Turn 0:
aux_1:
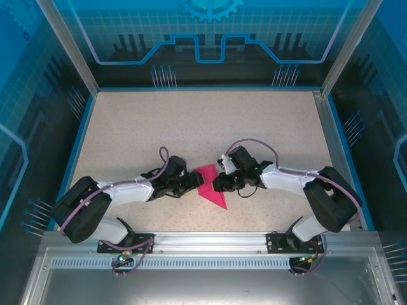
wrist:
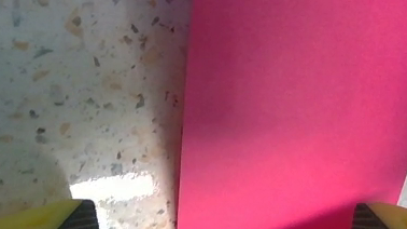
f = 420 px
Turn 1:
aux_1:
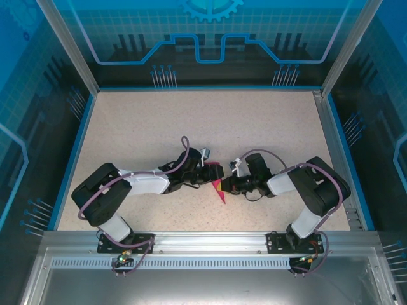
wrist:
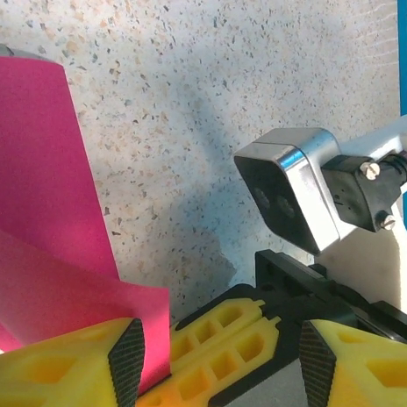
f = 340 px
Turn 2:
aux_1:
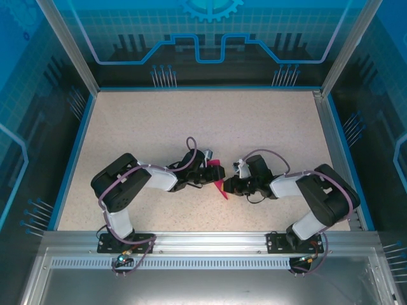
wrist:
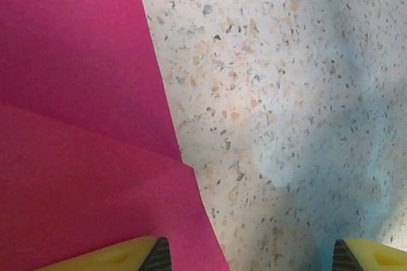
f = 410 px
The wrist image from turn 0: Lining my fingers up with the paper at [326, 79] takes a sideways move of 28 mm right.
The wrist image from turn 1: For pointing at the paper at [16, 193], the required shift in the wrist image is up.
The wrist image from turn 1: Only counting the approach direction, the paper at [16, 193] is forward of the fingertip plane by 28 mm.
